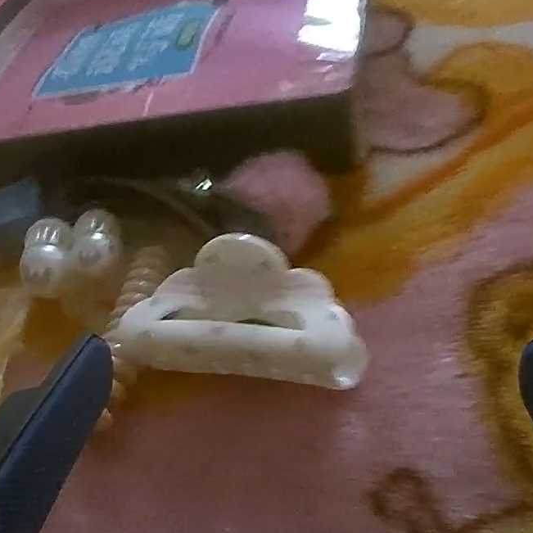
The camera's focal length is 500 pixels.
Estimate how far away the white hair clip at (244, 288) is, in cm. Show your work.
True size ≈ 4.2 cm
Opposite edges: (235, 373), (251, 235)
Size in pixels = sqrt((251 - 235)^2 + (373 - 235)^2) = 139 px
Depth = focal length * true size / size in pixels = 500 * 4.2 / 139 = 15.1 cm
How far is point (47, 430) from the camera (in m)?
0.079
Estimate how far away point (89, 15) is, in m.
0.366
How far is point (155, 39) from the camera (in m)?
0.302
